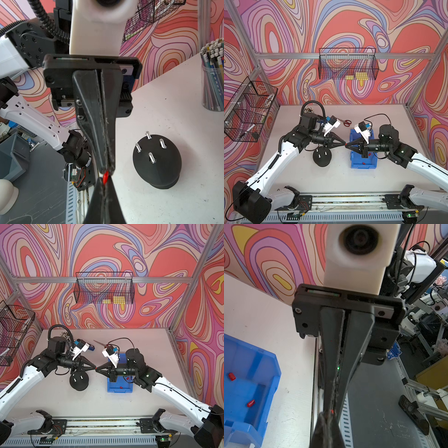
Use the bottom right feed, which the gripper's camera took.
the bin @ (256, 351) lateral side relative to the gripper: left
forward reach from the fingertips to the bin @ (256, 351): 8.7 inches
